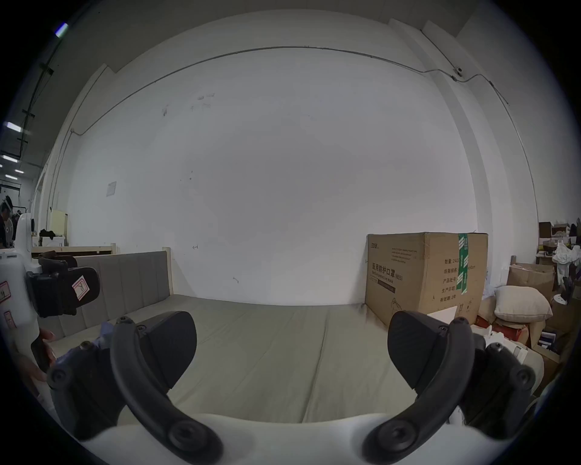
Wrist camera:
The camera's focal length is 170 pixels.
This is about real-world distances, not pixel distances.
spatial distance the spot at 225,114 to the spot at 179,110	0.6 m
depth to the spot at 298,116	1.2 m
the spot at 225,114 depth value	1.2 m
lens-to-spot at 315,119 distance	1.2 m
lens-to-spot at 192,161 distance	1.2 m
